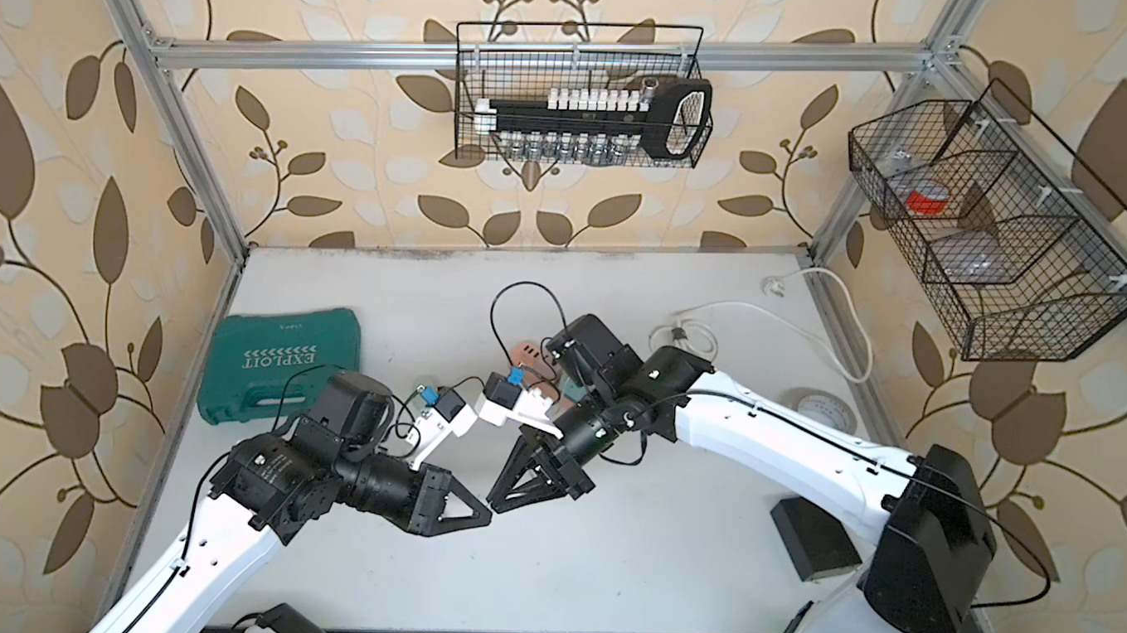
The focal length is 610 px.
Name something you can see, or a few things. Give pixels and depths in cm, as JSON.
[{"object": "green plastic tool case", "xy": [251, 369], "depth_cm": 99.5}, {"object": "black white socket set", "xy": [666, 118], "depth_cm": 85.5}, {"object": "red object in basket", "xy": [920, 202], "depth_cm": 81.7}]
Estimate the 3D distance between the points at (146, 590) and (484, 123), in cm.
65.7
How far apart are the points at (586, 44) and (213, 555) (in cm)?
83.8
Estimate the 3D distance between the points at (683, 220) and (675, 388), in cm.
71.5
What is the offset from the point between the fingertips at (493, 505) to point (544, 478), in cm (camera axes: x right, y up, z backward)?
5.4, 3.3, 1.3
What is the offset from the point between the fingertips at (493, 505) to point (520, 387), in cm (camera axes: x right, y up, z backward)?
2.8, 13.1, 2.4
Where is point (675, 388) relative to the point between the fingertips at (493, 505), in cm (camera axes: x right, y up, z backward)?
16.9, 13.8, 9.4
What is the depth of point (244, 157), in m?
1.09
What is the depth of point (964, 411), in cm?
89.0
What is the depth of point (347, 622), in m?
0.82
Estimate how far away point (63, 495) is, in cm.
78.3
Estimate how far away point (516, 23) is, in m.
0.91
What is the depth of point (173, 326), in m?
1.03
